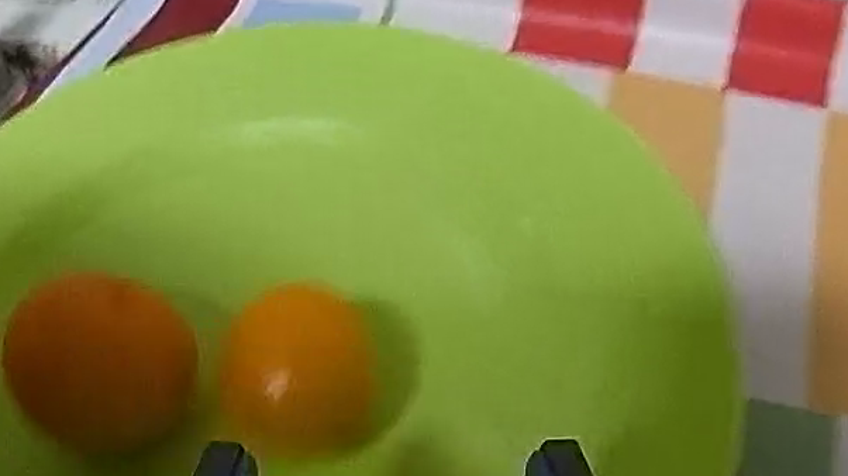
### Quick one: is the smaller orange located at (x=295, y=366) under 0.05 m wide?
yes

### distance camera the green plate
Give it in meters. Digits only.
0.202

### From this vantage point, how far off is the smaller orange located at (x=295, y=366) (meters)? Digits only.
0.169

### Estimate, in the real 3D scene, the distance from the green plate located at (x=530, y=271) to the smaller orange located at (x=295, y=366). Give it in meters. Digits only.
0.063

